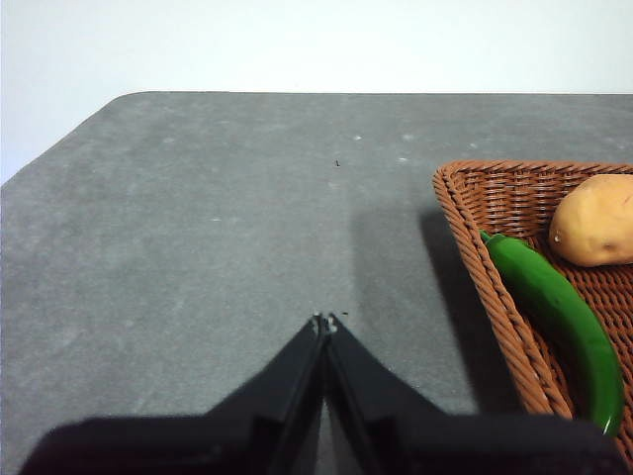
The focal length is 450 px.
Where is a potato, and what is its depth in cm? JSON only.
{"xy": [591, 222], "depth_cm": 29.9}
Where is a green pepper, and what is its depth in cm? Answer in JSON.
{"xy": [559, 312], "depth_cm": 25.5}
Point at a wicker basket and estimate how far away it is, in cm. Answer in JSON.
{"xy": [506, 197], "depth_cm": 36.4}
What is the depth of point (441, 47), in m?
0.703
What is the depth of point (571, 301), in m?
0.255
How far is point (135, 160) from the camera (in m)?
0.511
